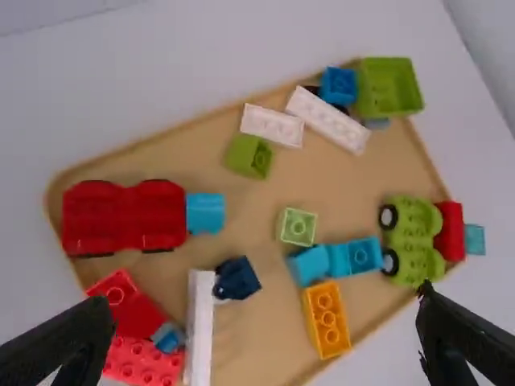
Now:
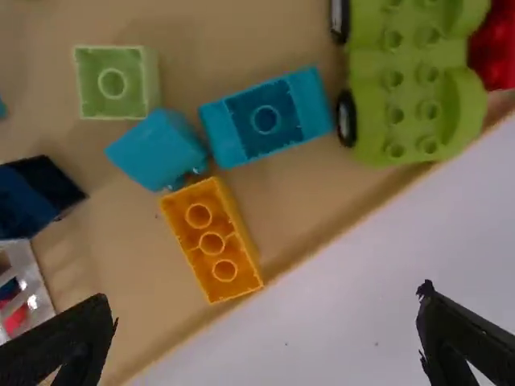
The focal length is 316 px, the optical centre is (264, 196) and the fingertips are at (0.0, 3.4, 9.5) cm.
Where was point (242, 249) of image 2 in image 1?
[343, 324]
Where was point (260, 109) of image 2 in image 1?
[358, 251]
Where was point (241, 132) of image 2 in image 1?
[350, 260]
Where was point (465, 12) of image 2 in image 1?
[434, 227]
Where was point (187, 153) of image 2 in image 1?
[325, 267]
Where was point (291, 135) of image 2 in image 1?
[369, 266]
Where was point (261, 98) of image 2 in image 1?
[360, 246]
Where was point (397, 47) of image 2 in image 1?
[410, 235]
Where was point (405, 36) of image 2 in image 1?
[413, 232]
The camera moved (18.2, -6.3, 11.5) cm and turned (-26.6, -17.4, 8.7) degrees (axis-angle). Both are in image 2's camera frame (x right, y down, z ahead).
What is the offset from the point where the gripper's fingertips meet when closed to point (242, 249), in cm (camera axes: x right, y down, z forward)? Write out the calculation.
In image 1: (343, 324)
Lens distortion: small
Without the rotation = (343, 324) rotated by (26.6, 17.4, -8.7) degrees = (458, 155)
Shift in x = 458 - 242 = 216 px
Pixels from centre = 458 - 264 = 194 px
Depth = (focal length · move right - pixels from centre · move ahead) / shift = (316 · 18.2 - 194 · 11.5) / 216 = (5751.2 - 2231) / 216 = 3520.2 / 216 = 16.3 cm
Right of the camera = (x - centre x) · depth / focal length = (242 - 264) · 16.3 / 316 = -1.1 cm
Down from the camera = (y - centre y) · depth / focal length = (249 - 196) · 16.3 / 316 = 2.7 cm
From the fingertips = (right, down, depth) - fingertips = (-1.1, 2.7, 16.3) - (0.0, 3.4, 9.5) = (-1.1, -0.7, 6.8) cm
Between the fingers? no
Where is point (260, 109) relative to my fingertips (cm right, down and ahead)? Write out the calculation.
In image 1: (358, 251)
Lens distortion: small
Without the rotation = (358, 251) rotated by (26.6, 17.4, -8.7) degrees = (482, 70)
Shift in x = 482 - 260 = 222 px
Pixels from centre = 482 - 264 = 218 px
Depth = (focal length · move right - pixels from centre · move ahead) / shift = (316 · 18.2 - 218 · 11.5) / 222 = (5751.2 - 2507) / 222 = 3244.2 / 222 = 14.6 cm
Right of the camera = (x - centre x) · depth / focal length = (260 - 264) · 14.6 / 316 = -0.2 cm
Down from the camera = (y - centre y) · depth / focal length = (109 - 196) · 14.6 / 316 = -4.0 cm
From the fingertips = (right, down, depth) - fingertips = (-0.2, -4.0, 14.6) - (0.0, 3.4, 9.5) = (-0.2, -7.4, 5.1) cm
Between the fingers? no
